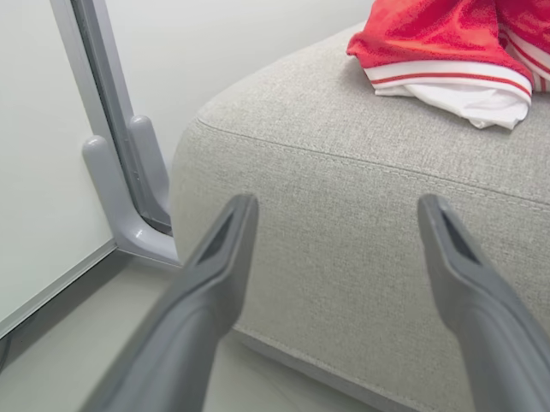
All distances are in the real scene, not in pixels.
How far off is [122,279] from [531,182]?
651 mm

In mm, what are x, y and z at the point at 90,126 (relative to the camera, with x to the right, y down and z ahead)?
(-249, -110, 615)

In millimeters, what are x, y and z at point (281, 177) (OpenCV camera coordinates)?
(7, -23, 342)

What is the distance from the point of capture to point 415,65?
0.307m

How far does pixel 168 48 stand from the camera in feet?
2.246

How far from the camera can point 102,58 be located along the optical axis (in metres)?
0.604

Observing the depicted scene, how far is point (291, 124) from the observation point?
0.355 m

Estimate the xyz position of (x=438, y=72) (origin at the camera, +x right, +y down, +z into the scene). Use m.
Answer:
(0.123, -0.101, 0.295)

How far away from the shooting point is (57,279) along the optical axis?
2.081 ft

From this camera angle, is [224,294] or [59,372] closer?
[224,294]

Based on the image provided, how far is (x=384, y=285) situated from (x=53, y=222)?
47.6cm

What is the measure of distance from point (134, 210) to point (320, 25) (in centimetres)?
67.5

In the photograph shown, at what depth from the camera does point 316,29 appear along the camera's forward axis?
1041mm

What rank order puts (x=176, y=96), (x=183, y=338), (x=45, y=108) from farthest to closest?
(x=176, y=96)
(x=45, y=108)
(x=183, y=338)

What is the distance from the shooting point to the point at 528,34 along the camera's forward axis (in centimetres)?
28.3

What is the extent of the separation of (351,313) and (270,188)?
0.122 meters

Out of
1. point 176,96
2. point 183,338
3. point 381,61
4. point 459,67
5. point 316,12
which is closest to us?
point 183,338

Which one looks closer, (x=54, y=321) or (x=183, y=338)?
(x=183, y=338)

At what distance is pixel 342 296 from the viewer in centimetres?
34.2

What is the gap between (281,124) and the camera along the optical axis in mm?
359

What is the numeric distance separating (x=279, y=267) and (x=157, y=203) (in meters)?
0.418

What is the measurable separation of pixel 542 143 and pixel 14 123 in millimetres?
557

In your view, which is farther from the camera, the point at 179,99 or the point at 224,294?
the point at 179,99
